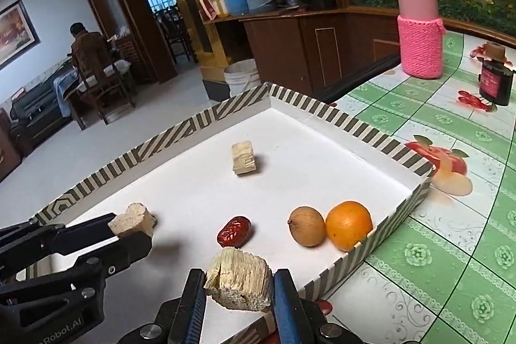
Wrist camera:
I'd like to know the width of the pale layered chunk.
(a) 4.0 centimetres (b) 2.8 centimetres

(b) 2.8 centimetres

